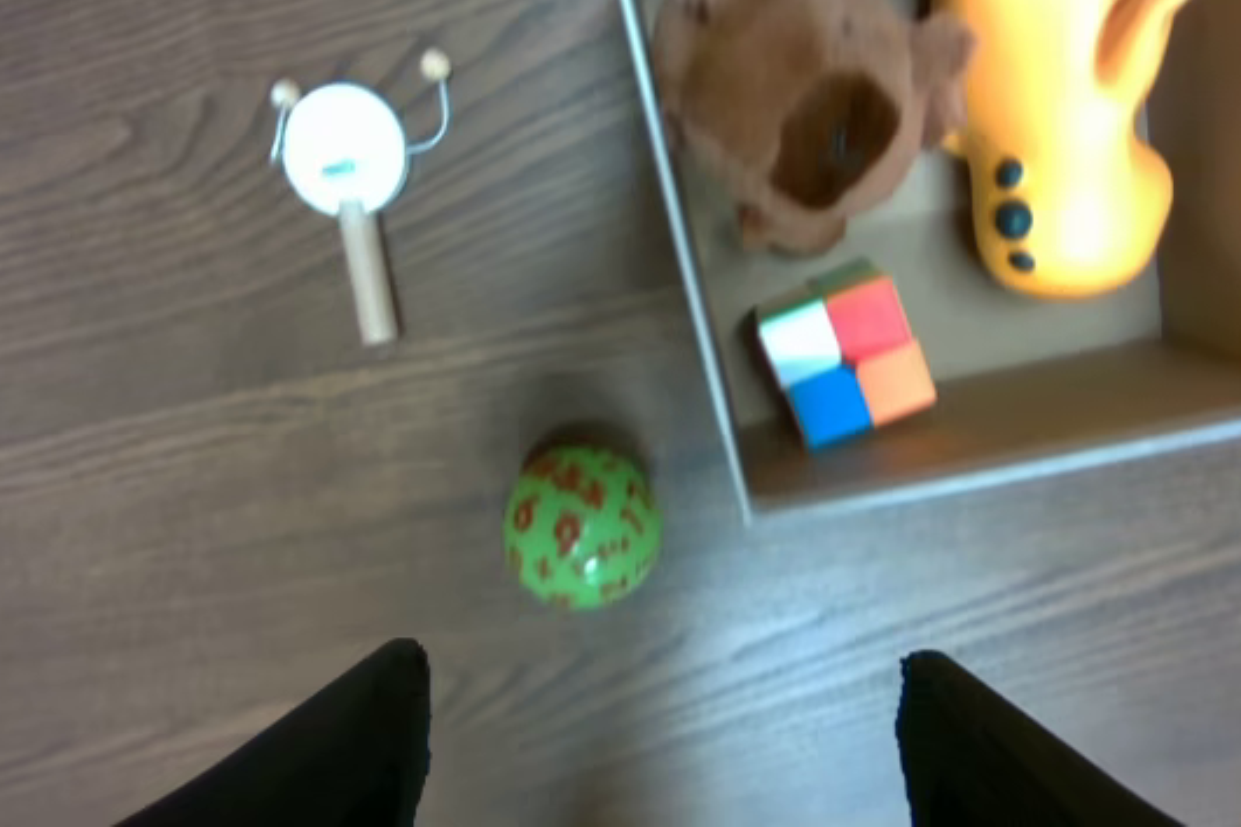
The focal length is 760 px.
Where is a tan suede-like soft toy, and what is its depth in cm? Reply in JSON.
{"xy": [812, 89], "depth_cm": 19.2}
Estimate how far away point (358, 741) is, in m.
0.074
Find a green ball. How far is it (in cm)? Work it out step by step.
Pixel: (583, 524)
Opposite edges: (583, 447), (583, 608)
Apparent span = 608 − 447 = 161 px
True span ≈ 6.3 cm
Depth = focal length × true span ÷ apparent span = 760 × 6.3 ÷ 161 = 29.7 cm
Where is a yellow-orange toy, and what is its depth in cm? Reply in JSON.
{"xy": [1071, 176], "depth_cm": 23.9}
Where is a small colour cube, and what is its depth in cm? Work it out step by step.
Pixel: (842, 349)
Opposite edges: (778, 380), (908, 327)
Apparent span = √((908 − 778)² + (380 − 327)²) = 140 px
True span ≈ 4.9 cm
Depth = focal length × true span ÷ apparent span = 760 × 4.9 ÷ 140 = 26.6 cm
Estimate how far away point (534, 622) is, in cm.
36.7
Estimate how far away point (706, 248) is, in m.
0.314
